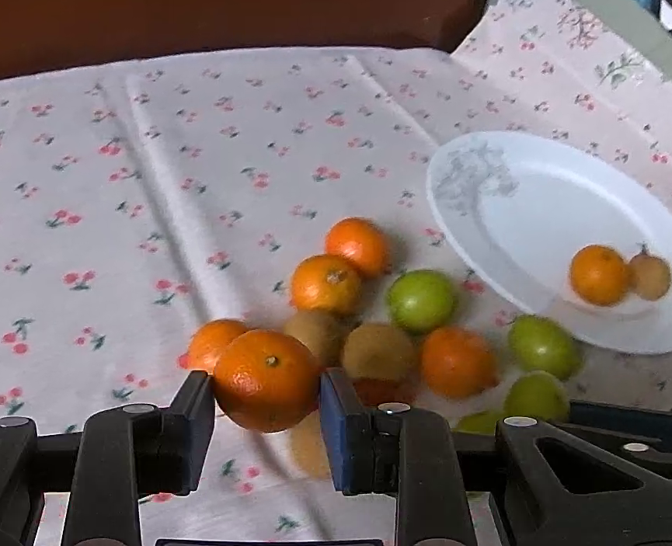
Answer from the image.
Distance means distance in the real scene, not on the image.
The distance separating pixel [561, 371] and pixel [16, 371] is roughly 24.0 centimeters.
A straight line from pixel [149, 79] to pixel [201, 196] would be 13.3 centimeters long.
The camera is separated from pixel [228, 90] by 39.3 centimeters.
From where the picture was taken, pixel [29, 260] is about 25.3 centimeters away.
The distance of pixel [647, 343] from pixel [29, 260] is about 32.2 centimeters.
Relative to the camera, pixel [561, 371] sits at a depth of 25.5 centimeters.
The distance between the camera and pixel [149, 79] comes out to 38.3 centimeters.
